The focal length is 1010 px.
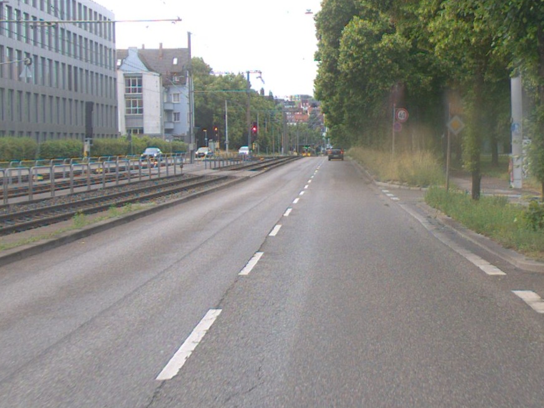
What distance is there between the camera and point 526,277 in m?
12.0

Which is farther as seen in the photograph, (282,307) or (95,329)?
(282,307)

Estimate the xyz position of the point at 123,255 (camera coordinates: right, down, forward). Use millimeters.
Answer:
(-2112, 696, 14780)

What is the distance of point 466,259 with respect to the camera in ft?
46.3

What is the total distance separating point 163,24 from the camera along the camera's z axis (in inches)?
1426

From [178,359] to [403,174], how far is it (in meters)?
36.0

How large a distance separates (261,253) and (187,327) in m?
6.21

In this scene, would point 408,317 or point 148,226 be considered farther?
point 148,226

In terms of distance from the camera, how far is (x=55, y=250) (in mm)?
15466

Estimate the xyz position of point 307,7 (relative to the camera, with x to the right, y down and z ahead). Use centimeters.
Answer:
(214, -1117, 5971)

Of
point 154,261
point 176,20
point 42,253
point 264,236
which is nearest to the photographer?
point 154,261

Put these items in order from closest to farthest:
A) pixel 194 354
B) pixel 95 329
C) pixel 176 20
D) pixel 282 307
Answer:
1. pixel 194 354
2. pixel 95 329
3. pixel 282 307
4. pixel 176 20

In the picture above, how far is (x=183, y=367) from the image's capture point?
23.4 feet

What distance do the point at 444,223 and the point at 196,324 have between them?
43.4 ft

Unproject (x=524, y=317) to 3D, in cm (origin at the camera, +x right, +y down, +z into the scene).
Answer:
(232, 100, 916)

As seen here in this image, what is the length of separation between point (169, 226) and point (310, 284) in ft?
28.6

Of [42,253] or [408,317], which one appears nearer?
[408,317]

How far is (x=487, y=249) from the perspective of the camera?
15.6 m

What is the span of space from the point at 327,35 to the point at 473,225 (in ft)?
114

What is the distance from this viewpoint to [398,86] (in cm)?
5241

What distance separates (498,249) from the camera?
1537cm

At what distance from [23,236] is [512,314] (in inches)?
419

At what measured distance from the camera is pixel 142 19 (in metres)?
36.1
